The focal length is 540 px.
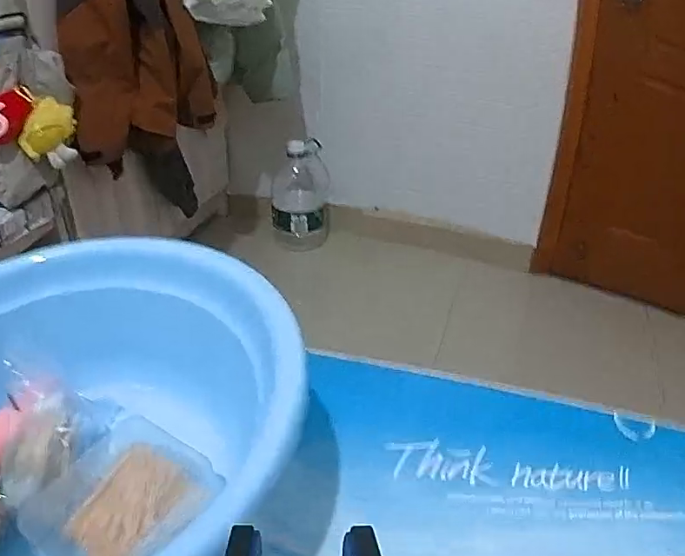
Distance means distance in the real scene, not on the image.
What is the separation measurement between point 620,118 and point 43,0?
1.37 m

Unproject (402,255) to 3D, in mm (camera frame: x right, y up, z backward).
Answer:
(183, 70, -1615)

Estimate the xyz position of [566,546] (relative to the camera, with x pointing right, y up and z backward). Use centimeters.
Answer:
(12.6, -13.8, -24.3)

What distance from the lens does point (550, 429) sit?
1.047 ft

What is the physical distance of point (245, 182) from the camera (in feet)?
5.83

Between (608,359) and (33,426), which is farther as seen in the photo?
(608,359)

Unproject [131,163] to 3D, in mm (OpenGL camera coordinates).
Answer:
(-499, 298, -1210)

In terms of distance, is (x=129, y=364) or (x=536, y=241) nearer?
(x=129, y=364)

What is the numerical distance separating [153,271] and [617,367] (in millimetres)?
1267

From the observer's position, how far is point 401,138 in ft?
5.06

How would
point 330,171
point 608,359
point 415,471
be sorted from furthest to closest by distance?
1. point 330,171
2. point 608,359
3. point 415,471

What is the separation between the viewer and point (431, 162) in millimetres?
1555

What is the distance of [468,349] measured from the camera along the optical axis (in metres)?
1.27

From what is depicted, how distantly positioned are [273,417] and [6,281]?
22.2 cm

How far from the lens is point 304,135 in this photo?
162.8 cm

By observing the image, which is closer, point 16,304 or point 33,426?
point 33,426

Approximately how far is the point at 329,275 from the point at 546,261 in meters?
0.66

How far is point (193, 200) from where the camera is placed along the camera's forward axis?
1.42 m

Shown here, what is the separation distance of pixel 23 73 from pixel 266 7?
1.817 ft

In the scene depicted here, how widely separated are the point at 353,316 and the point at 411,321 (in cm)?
14.9

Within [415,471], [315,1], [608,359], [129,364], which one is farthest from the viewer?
[315,1]

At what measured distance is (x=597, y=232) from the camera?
1.45 meters

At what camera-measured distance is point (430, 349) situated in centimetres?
126.2
